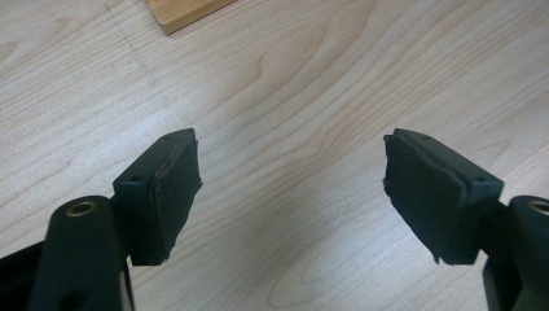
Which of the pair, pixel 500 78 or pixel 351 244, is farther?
pixel 500 78

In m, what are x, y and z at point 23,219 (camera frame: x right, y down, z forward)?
(-0.140, 0.036, 0.155)

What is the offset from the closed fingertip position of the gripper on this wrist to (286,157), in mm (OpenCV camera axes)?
(3, 6, 61)

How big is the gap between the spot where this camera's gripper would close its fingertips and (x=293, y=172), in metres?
0.06

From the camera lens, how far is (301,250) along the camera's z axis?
0.511ft

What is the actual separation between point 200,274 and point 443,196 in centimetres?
12.6

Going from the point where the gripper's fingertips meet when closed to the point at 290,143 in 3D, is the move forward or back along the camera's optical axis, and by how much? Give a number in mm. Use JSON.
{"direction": "forward", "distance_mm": 63}

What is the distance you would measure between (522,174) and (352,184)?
106 millimetres

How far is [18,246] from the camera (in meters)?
0.15

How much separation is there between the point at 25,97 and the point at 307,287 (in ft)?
0.67

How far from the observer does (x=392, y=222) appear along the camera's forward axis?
0.529ft

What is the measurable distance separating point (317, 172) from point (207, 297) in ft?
0.30

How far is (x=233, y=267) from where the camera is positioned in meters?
0.15

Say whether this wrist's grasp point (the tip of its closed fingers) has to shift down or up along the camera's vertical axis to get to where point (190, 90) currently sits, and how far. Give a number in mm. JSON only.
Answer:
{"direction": "up", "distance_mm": 37}

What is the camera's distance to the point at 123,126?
0.559 feet

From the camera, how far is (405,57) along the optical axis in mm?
188

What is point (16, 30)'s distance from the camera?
0.18 meters

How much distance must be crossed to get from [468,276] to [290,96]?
0.14m

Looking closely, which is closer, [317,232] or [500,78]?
[317,232]

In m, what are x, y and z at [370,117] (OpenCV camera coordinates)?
(0.061, -0.024, 0.177)

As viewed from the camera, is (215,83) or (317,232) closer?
(317,232)

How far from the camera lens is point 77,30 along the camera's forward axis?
18.6 centimetres

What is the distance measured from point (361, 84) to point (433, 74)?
0.05 m

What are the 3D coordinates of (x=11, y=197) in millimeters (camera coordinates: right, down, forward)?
(-149, 24, 158)

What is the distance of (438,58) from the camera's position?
189 millimetres
